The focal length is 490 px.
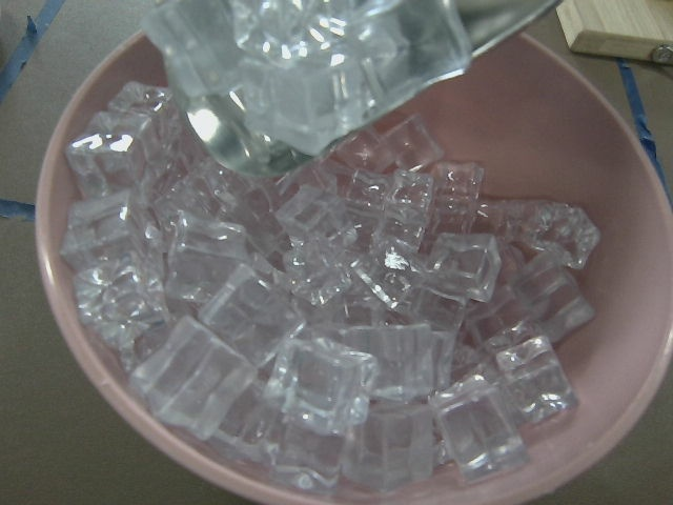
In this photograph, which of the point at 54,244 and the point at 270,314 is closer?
the point at 54,244

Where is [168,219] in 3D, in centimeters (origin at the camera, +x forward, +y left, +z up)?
(17.2, 5.9, 1.3)

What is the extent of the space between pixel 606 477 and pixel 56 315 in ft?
0.758

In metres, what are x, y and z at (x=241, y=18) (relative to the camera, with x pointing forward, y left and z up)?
(0.111, 0.022, 0.054)

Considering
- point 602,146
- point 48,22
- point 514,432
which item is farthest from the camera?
point 48,22

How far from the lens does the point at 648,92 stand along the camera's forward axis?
0.353m

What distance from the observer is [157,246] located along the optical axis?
0.161 metres

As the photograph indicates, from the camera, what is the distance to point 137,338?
0.140m

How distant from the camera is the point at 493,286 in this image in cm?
19.8

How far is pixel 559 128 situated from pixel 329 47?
0.149 metres

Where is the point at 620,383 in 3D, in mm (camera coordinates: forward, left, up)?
(158, -92, -42)

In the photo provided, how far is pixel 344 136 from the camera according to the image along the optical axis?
12.0 cm

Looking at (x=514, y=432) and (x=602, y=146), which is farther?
(x=602, y=146)

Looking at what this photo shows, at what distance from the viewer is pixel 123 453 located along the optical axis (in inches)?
7.84

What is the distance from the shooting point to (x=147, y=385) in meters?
0.127

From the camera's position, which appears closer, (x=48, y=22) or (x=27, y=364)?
(x=27, y=364)

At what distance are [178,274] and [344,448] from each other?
77 mm

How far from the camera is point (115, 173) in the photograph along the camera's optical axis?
0.157m

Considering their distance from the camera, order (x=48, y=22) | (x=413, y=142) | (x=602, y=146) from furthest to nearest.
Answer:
(x=48, y=22) > (x=413, y=142) > (x=602, y=146)

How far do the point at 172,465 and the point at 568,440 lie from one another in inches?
5.88

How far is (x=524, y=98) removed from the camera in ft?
0.723

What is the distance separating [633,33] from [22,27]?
0.418 m
